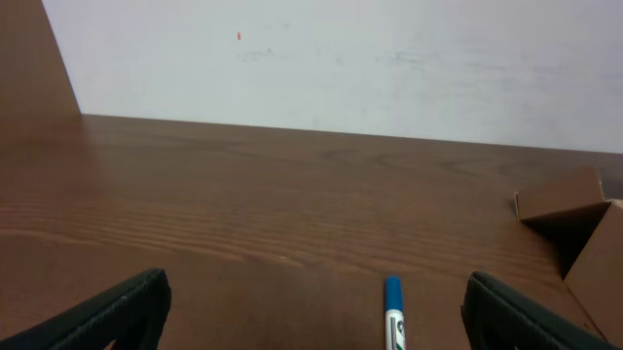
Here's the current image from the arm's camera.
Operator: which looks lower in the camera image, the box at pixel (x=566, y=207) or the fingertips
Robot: the fingertips
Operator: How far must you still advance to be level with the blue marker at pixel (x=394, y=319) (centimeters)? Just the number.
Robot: 10.9
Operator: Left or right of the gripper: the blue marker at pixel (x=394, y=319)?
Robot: right
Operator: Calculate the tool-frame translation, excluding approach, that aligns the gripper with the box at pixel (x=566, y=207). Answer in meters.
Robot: 0.261 to the right, then 0.100 down
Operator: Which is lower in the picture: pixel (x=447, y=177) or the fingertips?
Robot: the fingertips
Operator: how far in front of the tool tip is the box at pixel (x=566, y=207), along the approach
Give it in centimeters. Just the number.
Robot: 20.5
